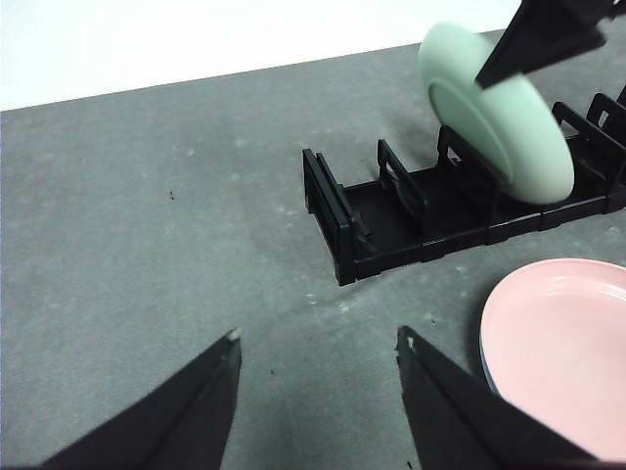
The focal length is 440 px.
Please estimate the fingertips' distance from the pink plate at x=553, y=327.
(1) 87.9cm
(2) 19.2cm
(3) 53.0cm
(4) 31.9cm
(4) 31.9cm
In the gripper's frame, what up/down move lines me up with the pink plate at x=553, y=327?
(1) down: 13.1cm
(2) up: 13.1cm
(1) down: 13.1cm
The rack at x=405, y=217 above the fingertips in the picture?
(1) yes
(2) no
(1) yes
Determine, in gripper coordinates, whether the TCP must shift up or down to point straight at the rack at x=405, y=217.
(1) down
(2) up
(1) down
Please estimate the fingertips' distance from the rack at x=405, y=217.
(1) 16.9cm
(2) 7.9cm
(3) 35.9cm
(3) 35.9cm
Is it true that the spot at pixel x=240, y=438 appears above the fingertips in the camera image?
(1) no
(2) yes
(1) no
